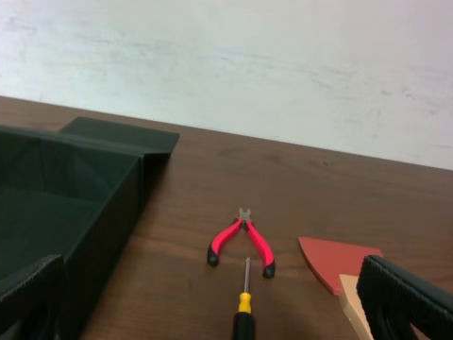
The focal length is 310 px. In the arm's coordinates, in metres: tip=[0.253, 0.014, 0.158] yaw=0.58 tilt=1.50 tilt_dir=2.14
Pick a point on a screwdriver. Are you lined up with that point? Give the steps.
Screwdriver: pixel (247, 321)
Where the gripper would land if lowered straight down: below the image
Offset right in the image ≈ 0.047 m
Offset up in the image ≈ 0.094 m
Image right, in the arm's axes = (cos(yaw), sin(yaw)) = (cos(0.58), sin(0.58)) = (0.836, 0.548)
Image up, in the arm's axes = (-sin(yaw), cos(yaw)) = (-0.548, 0.836)
Move = offset right × image right + offset up × image up = 0.047 × (0.836, 0.548) + 0.094 × (-0.548, 0.836) = (-0.012, 0.104) m
New position = tip + move = (0.253, 0.014) + (-0.012, 0.104) = (0.241, 0.118) m
Distance to move = √((-0.012)² + 0.104²) = 0.105 m
Lined up (within 0.02 m)? 0.105 ≥ 0.02, so no
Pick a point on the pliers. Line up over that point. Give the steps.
Pliers: pixel (243, 221)
Where the gripper would land if lowered straight down: below the image
Offset right in the image ≈ 0.057 m
Offset up in the image ≈ 0.233 m
Image right, in the arm's axes = (cos(yaw), sin(yaw)) = (cos(0.58), sin(0.58)) = (0.836, 0.548)
Image up, in the arm's axes = (-sin(yaw), cos(yaw)) = (-0.548, 0.836)
Move = offset right × image right + offset up × image up = 0.057 × (0.836, 0.548) + 0.233 × (-0.548, 0.836) = (-0.080, 0.226) m
New position = tip + move = (0.253, 0.014) + (-0.080, 0.226) = (0.173, 0.240) m
Distance to move = √((-0.080)² + 0.226²) = 0.240 m
Lined up already (within 0.02 m)? 0.240 ≥ 0.02, so no
